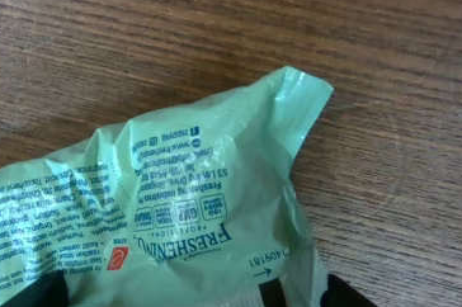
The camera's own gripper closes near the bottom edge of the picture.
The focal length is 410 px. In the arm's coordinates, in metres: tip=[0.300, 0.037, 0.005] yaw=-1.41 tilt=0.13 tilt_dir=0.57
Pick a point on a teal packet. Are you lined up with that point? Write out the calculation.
Teal packet: at (156, 208)
Spot straight below the gripper: (189, 293)
Error right in the picture ≈ -0.006 m
Error up in the picture ≈ 0.024 m
Picture right, in the arm's axes = (cos(yaw), sin(yaw)) = (cos(-1.41), sin(-1.41)) = (0.160, -0.987)
Picture up, in the arm's axes = (-sin(yaw), cos(yaw)) = (0.987, 0.160)
Move = error right × picture right + error up × picture up = -0.006 × (0.160, -0.987) + 0.024 × (0.987, 0.160) = (0.023, 0.010) m
Goal = tip + move = (0.300, 0.037) + (0.023, 0.010) = (0.323, 0.047) m
Distance to move = √(0.023² + 0.010²) = 0.025 m
Lined up (within 0.02 m)? 0.025 ≥ 0.02, so no
